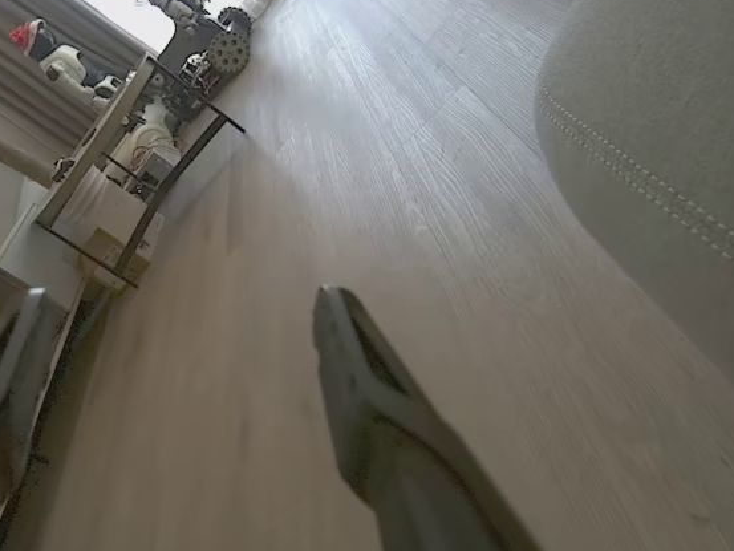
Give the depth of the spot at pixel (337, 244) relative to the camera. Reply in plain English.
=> Around 136 cm.
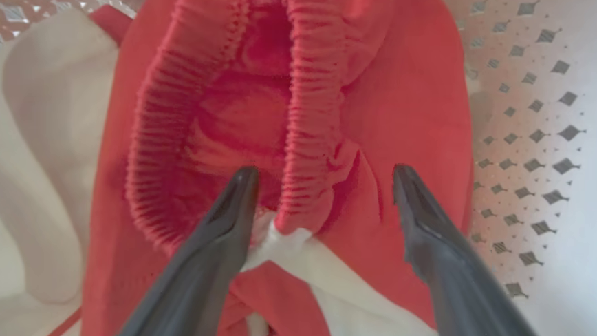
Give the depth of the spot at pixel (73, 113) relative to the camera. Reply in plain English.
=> Around 13 cm.
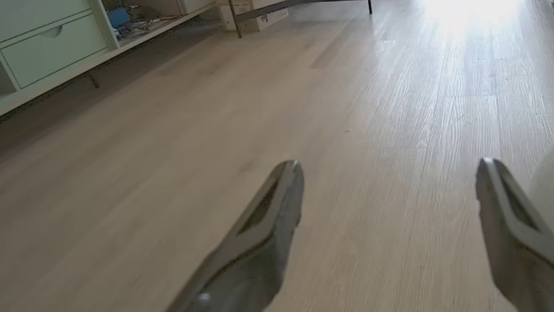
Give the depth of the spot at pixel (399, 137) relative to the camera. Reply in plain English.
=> Around 116 cm.
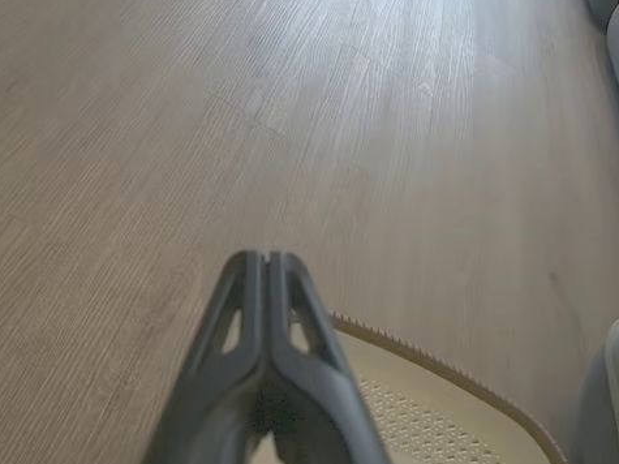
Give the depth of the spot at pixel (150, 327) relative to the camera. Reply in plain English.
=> Around 59 cm.
